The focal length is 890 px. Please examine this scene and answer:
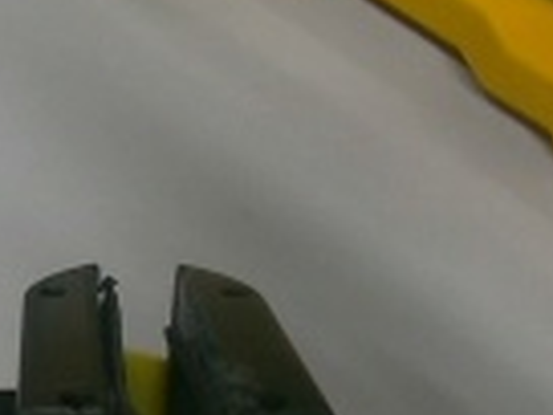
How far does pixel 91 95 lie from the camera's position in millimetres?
206

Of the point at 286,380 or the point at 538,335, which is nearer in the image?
the point at 286,380

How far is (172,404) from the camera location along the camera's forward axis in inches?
3.68

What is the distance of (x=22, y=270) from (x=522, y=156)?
0.11 meters

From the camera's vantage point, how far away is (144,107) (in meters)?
0.21

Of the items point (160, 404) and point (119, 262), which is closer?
point (160, 404)

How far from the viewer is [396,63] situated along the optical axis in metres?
0.22

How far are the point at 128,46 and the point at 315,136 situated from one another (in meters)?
0.05

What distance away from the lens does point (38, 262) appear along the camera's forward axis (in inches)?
7.48

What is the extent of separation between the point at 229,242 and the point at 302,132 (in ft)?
0.10

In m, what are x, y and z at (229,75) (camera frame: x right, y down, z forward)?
(-0.012, -0.031, 0.213)

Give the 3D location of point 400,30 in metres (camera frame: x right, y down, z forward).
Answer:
(0.027, -0.040, 0.223)

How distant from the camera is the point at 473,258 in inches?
8.14

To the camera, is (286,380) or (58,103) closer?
(286,380)

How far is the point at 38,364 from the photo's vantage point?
0.08m

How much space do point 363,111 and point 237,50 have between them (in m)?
0.03

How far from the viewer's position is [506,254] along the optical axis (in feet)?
0.68

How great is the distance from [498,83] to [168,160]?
7.1 centimetres

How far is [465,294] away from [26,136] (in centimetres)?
10.2

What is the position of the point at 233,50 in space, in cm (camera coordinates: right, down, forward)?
(-1.1, -3.6, 21.6)

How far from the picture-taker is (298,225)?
0.20 meters
